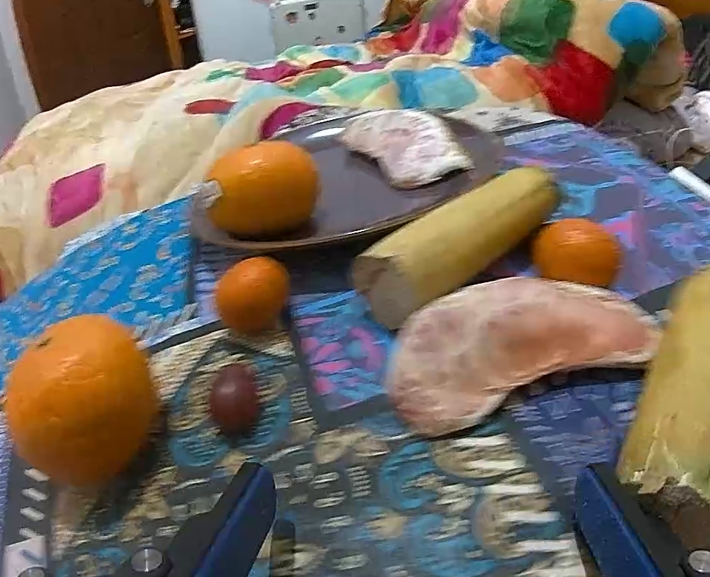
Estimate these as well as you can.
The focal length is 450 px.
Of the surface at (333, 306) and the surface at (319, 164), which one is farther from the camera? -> The surface at (319, 164)
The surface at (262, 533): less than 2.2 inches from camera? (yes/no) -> No
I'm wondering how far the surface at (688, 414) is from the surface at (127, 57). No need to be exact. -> 108 inches
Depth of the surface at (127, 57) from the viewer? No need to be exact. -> 80 inches
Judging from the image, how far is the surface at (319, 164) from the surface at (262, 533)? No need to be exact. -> 10 inches
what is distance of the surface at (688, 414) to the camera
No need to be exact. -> 3 inches
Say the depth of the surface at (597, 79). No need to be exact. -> 22 inches
